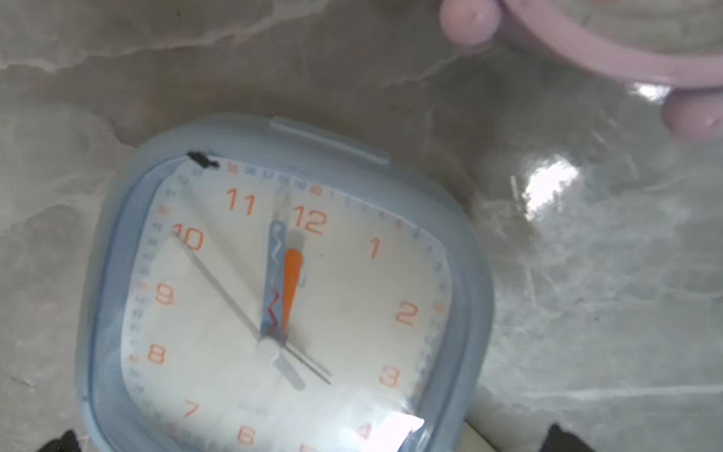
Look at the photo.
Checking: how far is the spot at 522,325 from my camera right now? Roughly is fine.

15 cm

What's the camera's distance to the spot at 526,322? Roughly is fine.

15 cm

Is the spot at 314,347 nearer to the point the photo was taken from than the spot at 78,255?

yes

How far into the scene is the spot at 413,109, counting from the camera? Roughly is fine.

12 cm

